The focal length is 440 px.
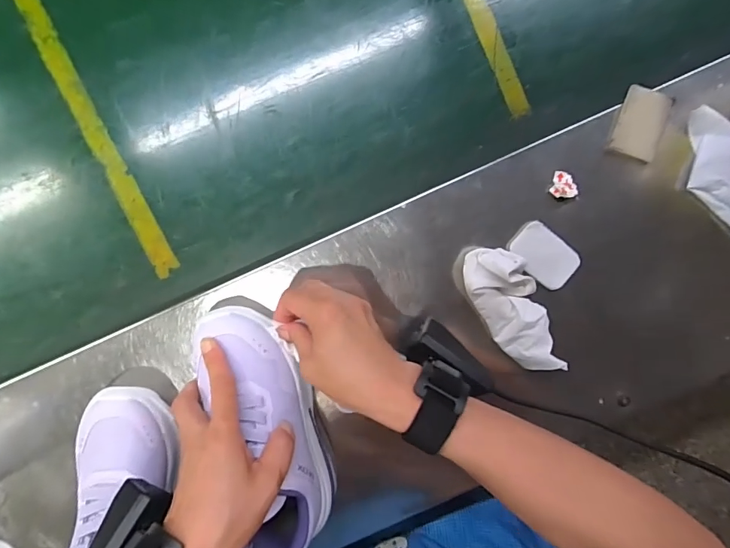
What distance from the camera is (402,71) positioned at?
0.39 meters

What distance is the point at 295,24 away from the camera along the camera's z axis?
14.94 inches

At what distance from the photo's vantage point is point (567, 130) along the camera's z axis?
1.217 feet

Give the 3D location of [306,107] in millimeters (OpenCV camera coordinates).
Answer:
(-51, -147, 385)

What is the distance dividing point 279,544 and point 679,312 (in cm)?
39.7

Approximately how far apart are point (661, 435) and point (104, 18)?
148.7cm

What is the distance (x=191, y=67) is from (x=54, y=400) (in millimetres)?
401

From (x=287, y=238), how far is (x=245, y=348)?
0.357ft

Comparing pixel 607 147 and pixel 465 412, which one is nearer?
pixel 465 412

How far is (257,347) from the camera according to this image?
0.34 meters

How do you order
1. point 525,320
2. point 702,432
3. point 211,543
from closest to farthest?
point 211,543
point 525,320
point 702,432

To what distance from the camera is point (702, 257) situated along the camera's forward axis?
0.38m

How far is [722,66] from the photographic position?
0.37m

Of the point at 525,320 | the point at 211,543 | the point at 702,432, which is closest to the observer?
the point at 211,543

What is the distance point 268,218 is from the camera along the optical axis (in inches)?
15.53

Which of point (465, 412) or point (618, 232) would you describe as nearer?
point (465, 412)

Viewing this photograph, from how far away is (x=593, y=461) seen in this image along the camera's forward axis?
0.27 metres

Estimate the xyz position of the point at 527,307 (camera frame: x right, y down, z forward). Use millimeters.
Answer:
(137, 28, 368)

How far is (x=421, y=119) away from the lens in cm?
39.9

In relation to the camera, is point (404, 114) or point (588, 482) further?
point (404, 114)

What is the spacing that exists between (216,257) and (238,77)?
0.522ft

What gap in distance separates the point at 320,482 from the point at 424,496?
0.374 feet

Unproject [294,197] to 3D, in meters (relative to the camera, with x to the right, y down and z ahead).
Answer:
(-0.063, -0.069, 0.394)
